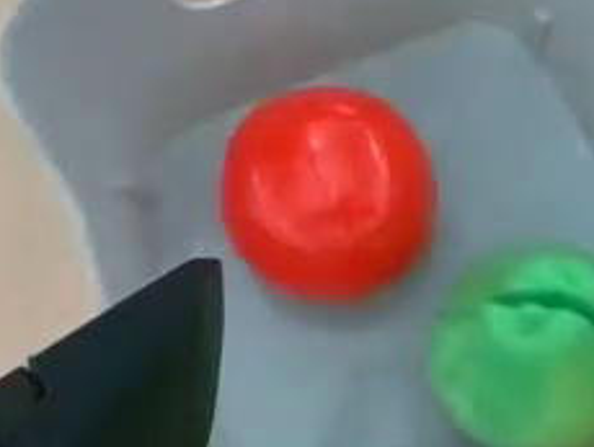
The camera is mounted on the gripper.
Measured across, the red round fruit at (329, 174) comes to 2.0 in.
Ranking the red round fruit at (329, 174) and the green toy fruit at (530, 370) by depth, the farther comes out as the red round fruit.
